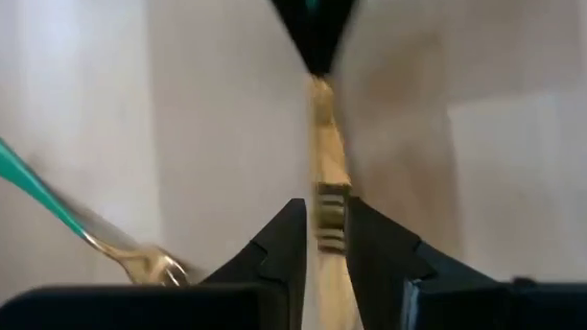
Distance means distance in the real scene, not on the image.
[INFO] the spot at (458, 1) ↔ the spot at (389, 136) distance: 5.9 centimeters
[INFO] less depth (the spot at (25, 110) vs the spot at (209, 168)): The spot at (209, 168)
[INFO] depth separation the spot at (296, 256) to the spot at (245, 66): 8.6 centimeters
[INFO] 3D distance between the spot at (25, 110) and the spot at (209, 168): 13.2 centimeters
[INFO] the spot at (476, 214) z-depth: 13.1 centimeters
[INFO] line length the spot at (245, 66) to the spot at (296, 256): 11.1 centimeters
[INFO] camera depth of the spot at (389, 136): 14.1 centimeters
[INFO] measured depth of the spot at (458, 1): 13.4 centimeters
